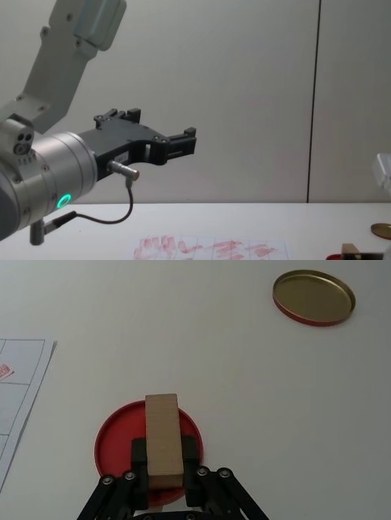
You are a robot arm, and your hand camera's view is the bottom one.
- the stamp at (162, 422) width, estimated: 1.8 cm.
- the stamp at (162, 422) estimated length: 4.9 cm.
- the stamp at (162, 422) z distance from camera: 16.8 cm.
